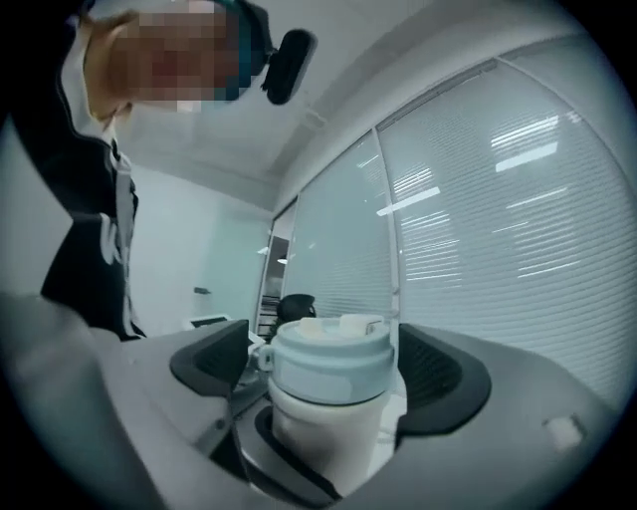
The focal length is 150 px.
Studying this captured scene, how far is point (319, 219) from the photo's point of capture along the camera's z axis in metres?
1.21

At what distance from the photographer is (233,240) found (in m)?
1.94

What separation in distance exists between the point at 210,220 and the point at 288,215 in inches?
43.45

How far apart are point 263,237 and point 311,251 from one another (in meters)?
1.36

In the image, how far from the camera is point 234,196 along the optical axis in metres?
2.03

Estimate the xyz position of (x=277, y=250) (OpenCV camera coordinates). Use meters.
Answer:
(-0.713, -0.025, 2.324)

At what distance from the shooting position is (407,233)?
61.4 centimetres

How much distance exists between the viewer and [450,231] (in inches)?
18.51

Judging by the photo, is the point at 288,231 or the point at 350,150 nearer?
the point at 350,150

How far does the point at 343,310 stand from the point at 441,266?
518 millimetres

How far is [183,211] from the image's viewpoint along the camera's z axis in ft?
5.02

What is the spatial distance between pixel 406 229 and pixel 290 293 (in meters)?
1.04

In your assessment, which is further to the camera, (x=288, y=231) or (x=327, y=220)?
(x=288, y=231)

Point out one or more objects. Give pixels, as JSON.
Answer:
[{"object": "lid", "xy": [327, 364]}]

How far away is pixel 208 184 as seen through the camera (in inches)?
70.28

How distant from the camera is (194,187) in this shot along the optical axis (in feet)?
5.41

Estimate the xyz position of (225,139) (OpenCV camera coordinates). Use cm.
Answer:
(-152.5, -176.7, 180.5)

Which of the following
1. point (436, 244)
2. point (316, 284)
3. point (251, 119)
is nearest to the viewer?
point (436, 244)
